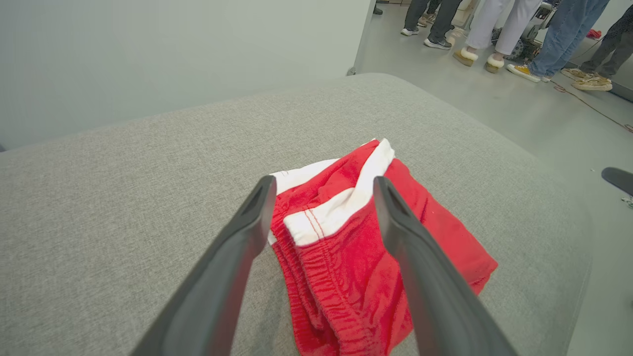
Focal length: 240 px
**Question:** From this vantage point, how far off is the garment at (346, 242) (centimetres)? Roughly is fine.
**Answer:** Around 15 cm.

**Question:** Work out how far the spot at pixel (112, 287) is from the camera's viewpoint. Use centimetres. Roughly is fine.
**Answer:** Estimated at 14 cm.

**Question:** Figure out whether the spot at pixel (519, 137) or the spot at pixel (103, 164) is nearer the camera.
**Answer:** Looks like the spot at pixel (103, 164).

